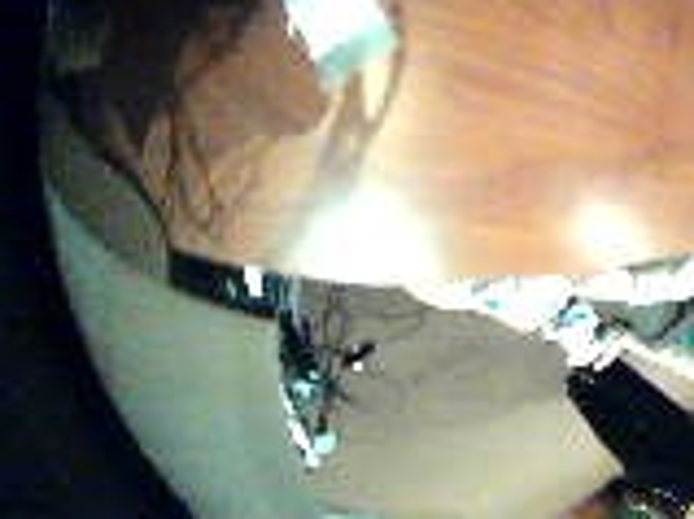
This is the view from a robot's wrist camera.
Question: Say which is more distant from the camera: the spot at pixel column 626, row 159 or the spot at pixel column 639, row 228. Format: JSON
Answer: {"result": "spot at pixel column 639, row 228"}

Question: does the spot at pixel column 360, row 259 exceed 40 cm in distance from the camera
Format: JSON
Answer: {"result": false}

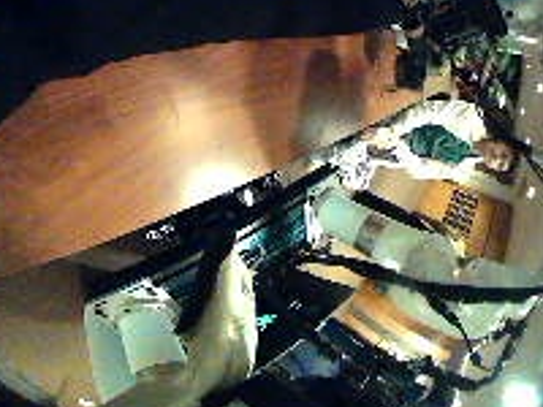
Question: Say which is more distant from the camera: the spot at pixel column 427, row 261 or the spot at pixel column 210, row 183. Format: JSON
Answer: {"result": "spot at pixel column 427, row 261"}

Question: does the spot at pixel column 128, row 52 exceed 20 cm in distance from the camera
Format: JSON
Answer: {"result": false}

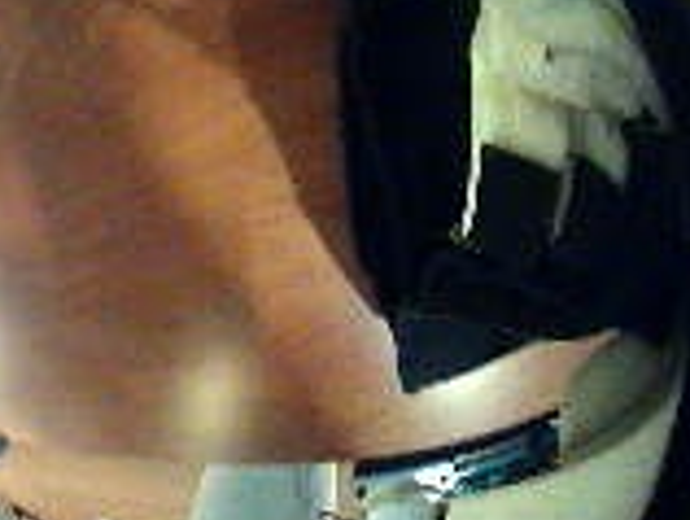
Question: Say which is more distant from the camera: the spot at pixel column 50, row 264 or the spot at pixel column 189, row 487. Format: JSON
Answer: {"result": "spot at pixel column 189, row 487"}

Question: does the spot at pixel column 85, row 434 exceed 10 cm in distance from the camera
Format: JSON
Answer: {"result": true}

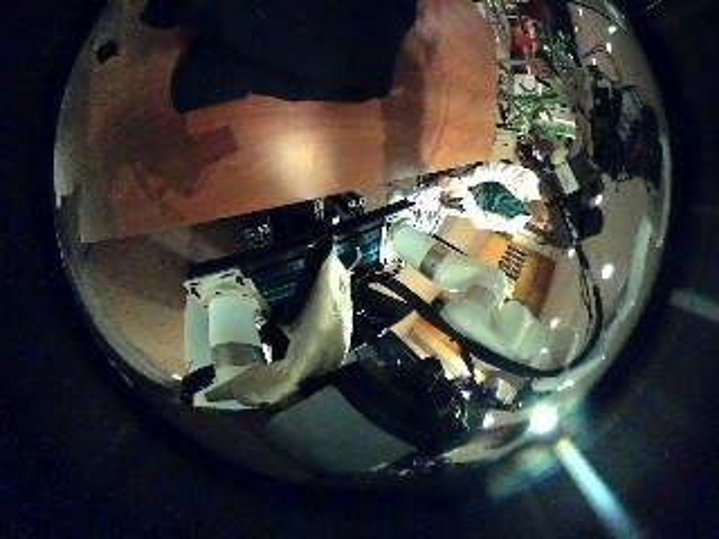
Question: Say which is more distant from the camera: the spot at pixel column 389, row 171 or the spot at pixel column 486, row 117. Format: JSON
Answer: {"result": "spot at pixel column 486, row 117"}

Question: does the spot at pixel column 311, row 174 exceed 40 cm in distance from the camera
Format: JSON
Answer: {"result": false}

